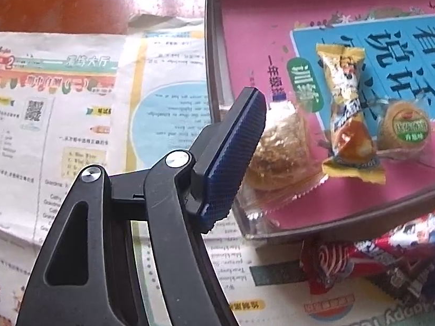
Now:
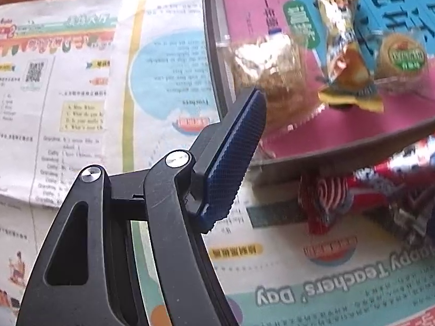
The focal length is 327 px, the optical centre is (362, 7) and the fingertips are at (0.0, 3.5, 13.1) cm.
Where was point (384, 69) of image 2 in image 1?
[387, 140]
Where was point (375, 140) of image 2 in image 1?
[376, 214]
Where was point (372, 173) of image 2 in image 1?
[373, 246]
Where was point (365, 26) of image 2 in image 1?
[369, 88]
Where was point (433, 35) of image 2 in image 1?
out of view
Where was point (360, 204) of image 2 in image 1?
[360, 271]
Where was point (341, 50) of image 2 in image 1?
[346, 122]
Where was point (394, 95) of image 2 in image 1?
[396, 163]
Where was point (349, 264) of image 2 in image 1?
[346, 319]
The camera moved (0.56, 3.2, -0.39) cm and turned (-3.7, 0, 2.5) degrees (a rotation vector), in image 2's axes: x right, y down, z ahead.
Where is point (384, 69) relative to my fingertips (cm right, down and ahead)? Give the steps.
Match in image 1: (387, 140)
Lens distortion: too large to triangulate
Depth ≈ 20.9 cm
Right of the camera = (x - centre x) * depth / focal length = (384 - 362) * 20.9 / 327 = 1.4 cm
Down from the camera = (y - centre y) * depth / focal length = (69 - 7) * 20.9 / 327 = 4.0 cm
From the fingertips = (right, down, depth) - fingertips = (1.4, 4.0, 20.9) - (0.0, 3.5, 13.1) = (1.4, 0.5, 7.8) cm
Would closing now pinch that exact spot? no
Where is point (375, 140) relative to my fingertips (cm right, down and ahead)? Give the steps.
Match in image 1: (376, 214)
Lens distortion: too large to triangulate
Depth ≈ 16.2 cm
Right of the camera ≈ 0.7 cm
Down from the camera ≈ 7.0 cm
From the fingertips = (right, down, depth) - fingertips = (0.7, 7.0, 16.2) - (0.0, 3.5, 13.1) = (0.7, 3.5, 3.1) cm
Would closing now pinch that exact spot? no
